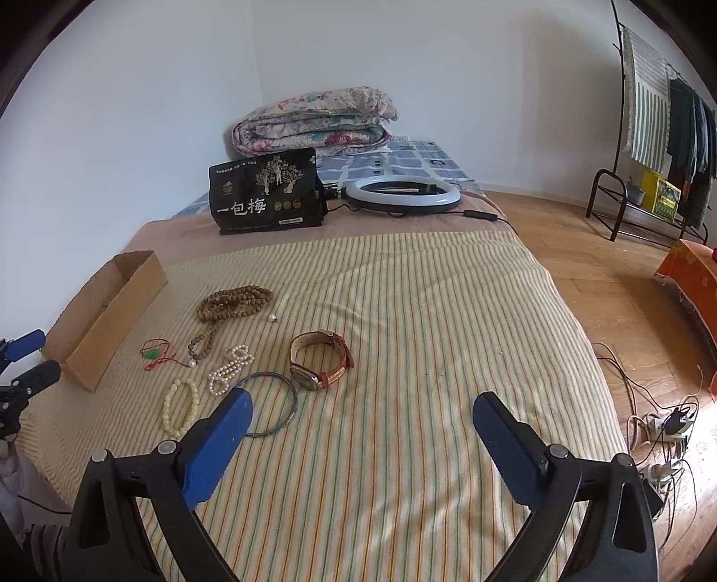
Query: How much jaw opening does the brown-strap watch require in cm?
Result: I'd estimate 5.7cm.
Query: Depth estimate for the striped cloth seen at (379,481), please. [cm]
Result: Approximately 17.6cm.
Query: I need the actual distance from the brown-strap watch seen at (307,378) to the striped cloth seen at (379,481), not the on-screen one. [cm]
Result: About 10.8cm.
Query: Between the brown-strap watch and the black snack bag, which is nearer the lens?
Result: The brown-strap watch is closer.
